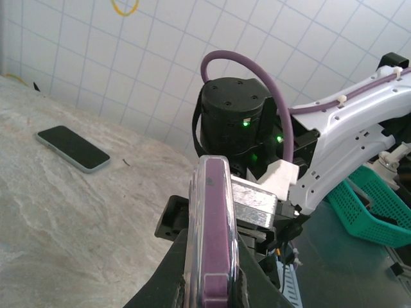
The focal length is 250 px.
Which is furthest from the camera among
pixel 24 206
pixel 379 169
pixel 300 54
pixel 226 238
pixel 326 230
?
pixel 379 169

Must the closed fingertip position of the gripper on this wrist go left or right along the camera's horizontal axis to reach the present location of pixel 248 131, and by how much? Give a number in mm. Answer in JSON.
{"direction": "right", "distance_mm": 38}

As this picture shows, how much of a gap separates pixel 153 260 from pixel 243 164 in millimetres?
271

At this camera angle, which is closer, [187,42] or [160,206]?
[160,206]

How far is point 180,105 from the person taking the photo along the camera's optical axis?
73.0 cm

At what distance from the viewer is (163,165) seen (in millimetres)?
639

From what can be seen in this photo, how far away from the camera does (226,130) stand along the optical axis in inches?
8.75

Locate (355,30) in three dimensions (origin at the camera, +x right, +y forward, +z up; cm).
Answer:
(37.0, 61.4, 30.8)

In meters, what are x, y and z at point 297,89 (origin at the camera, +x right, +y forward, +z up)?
(0.256, 0.697, 0.181)

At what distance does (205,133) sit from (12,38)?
70.9 cm

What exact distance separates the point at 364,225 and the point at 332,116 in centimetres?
54.7

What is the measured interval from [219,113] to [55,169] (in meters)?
0.410

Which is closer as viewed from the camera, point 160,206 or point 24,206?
point 24,206

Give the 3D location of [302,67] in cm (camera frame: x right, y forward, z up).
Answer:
(26.0, 66.3, 23.4)

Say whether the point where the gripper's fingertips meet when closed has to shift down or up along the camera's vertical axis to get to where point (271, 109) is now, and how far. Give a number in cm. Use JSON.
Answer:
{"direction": "up", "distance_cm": 7.6}

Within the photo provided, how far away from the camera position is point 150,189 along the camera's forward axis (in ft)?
1.814

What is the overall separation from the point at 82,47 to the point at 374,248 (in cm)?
102.0

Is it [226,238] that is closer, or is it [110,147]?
[226,238]

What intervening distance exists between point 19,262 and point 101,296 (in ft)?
0.396

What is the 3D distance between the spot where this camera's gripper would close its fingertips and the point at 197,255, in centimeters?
2.5

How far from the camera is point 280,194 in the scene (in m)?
0.164

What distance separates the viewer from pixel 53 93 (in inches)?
28.62

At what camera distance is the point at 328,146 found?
319 millimetres

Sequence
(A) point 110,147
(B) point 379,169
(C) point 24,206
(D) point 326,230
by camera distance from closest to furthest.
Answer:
1. (C) point 24,206
2. (A) point 110,147
3. (D) point 326,230
4. (B) point 379,169

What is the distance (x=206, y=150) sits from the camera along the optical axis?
25.0 centimetres

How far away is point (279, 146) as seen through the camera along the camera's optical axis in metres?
0.259

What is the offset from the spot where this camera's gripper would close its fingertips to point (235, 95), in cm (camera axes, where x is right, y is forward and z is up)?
(2.6, 13.2, 8.7)
